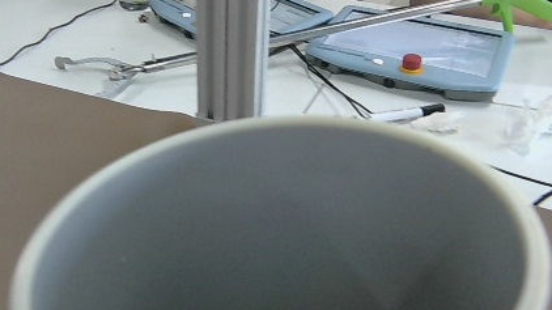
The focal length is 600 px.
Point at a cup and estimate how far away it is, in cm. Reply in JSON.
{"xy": [268, 271], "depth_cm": 13.7}
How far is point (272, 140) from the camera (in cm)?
12.8
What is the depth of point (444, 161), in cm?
11.3
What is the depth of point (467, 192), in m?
0.109
